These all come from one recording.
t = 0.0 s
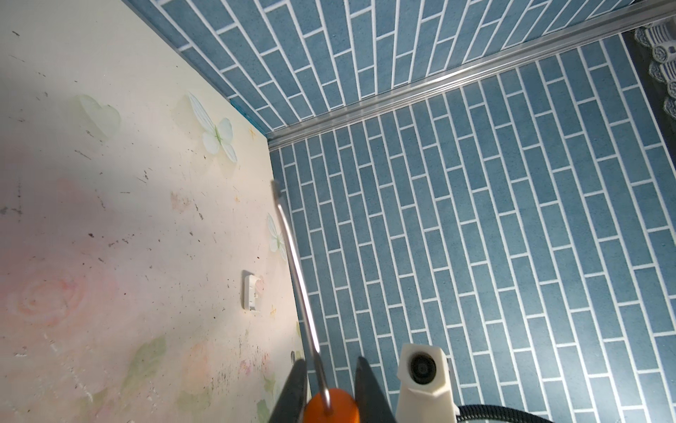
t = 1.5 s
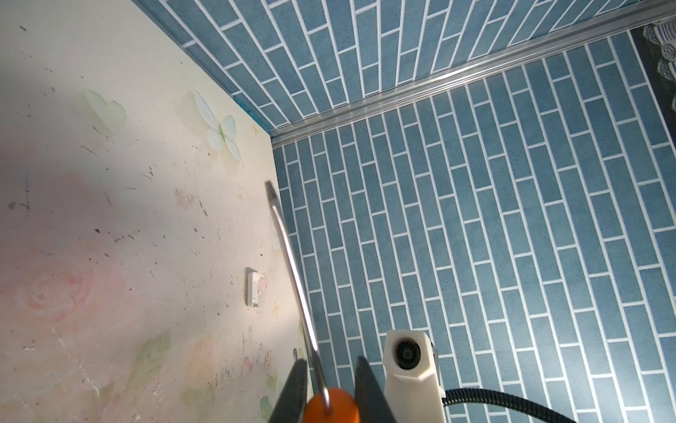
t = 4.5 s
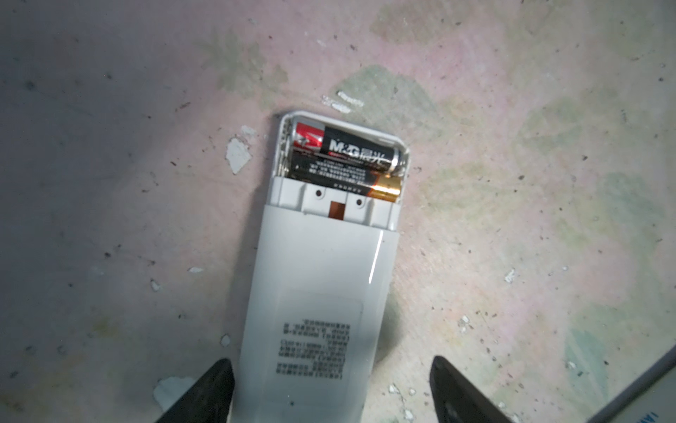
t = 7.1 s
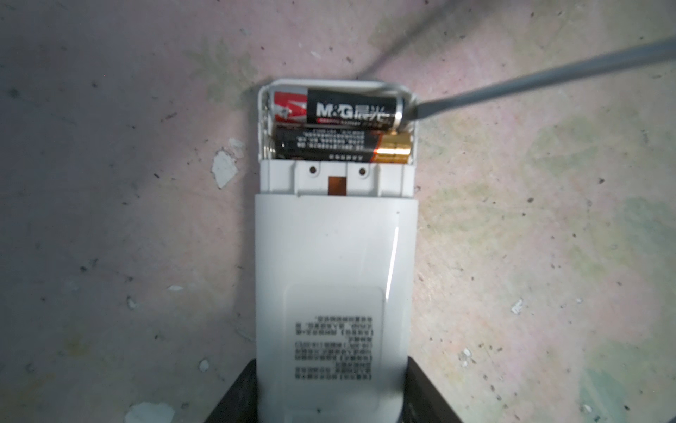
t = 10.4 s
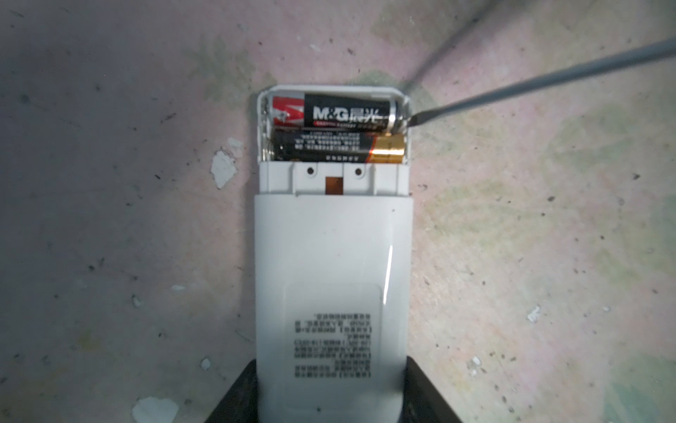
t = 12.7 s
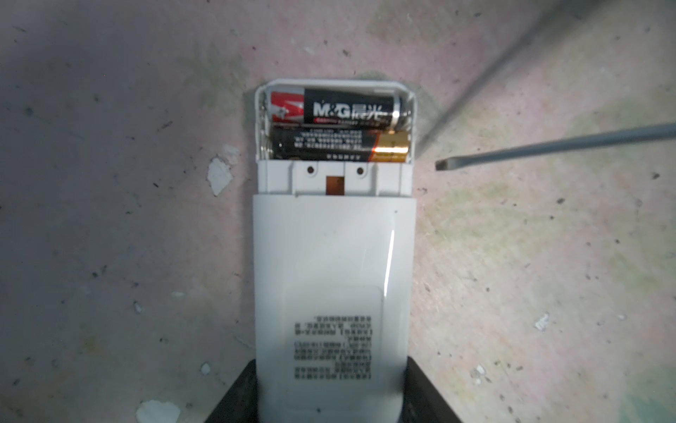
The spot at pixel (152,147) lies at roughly 9.0 centimeters from the camera.
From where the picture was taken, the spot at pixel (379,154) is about 7.5 centimeters away.
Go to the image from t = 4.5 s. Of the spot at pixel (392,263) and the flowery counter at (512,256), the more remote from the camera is the flowery counter at (512,256).
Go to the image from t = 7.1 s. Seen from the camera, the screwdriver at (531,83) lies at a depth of 10.1 centimeters.
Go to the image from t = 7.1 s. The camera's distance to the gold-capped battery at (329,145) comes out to 7.7 centimeters.
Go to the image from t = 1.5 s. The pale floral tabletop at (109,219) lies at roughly 20.9 centimeters from the camera.
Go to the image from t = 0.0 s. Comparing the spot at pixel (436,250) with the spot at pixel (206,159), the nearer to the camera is the spot at pixel (206,159).
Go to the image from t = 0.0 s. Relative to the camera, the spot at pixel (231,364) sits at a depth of 32.4 centimeters.
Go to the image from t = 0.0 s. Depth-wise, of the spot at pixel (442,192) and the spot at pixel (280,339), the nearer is the spot at pixel (280,339).
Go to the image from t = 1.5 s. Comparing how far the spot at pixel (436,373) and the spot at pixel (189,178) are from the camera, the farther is the spot at pixel (189,178).
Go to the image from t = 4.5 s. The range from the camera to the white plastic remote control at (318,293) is 9.0 centimeters.
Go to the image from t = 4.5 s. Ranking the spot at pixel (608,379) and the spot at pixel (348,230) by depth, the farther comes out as the spot at pixel (608,379).
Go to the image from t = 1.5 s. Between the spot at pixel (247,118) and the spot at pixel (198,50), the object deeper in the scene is the spot at pixel (247,118).
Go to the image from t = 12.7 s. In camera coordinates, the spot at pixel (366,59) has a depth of 8.6 centimeters.
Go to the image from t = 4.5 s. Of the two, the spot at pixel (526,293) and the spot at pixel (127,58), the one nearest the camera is the spot at pixel (127,58).
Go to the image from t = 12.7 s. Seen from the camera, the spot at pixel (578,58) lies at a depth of 8.5 centimeters.
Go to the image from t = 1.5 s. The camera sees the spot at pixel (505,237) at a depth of 53.2 centimeters.
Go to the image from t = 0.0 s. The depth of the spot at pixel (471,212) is 55.2 centimeters.
